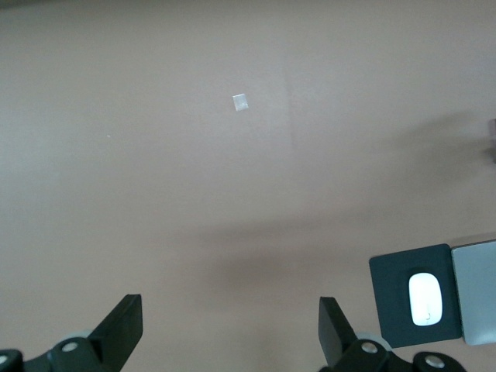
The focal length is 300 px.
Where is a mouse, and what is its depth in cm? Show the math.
Location: (424, 290)
Endpoints: (410, 300), (441, 297)
Size in pixels = sqrt((441 - 410)^2 + (300 - 297)^2) = 31 px
Physical size ≈ 5.9 cm
Depth = focal length * physical size / size in pixels = 300 * 5.9 / 31 = 57.1 cm
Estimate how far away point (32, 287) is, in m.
0.666
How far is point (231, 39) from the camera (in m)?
0.576
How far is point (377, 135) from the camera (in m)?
0.581
